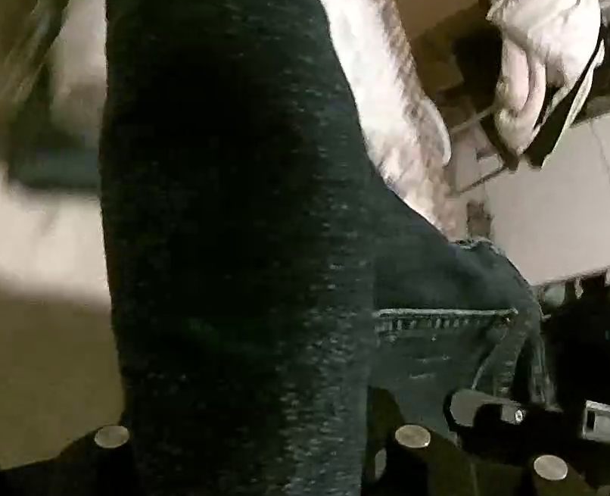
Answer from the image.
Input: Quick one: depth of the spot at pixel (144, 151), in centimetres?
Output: 7.3
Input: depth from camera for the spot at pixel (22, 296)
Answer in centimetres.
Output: 24.1
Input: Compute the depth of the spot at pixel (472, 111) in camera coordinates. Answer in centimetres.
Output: 168.7
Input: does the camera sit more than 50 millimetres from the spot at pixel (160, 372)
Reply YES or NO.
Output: YES.
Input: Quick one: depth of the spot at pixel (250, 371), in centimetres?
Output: 7.0
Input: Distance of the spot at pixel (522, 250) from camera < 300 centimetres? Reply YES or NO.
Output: YES.
